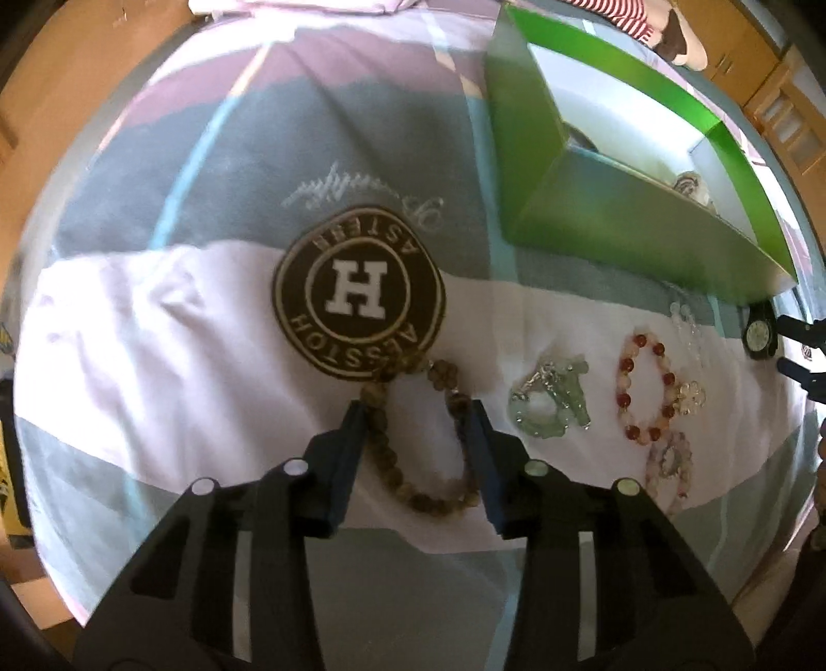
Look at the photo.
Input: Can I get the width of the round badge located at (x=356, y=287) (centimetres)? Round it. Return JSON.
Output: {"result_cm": 7}
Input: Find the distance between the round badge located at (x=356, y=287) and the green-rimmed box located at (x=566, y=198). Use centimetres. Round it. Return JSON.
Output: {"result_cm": 10}
